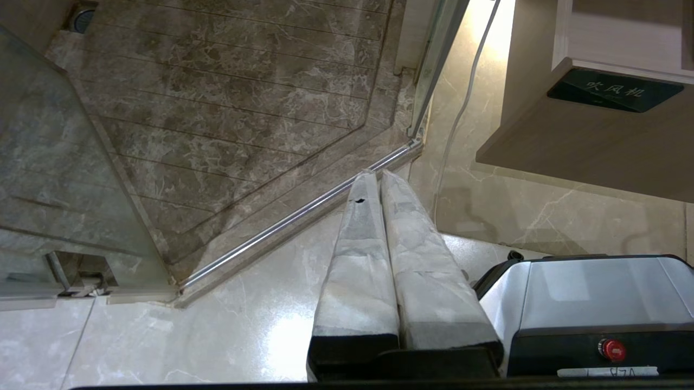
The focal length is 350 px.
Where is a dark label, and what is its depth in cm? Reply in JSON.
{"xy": [591, 87], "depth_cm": 31.1}
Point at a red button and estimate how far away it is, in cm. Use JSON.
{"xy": [613, 350], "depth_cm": 41.8}
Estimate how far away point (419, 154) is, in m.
0.718
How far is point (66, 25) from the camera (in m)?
0.797
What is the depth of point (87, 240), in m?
0.470
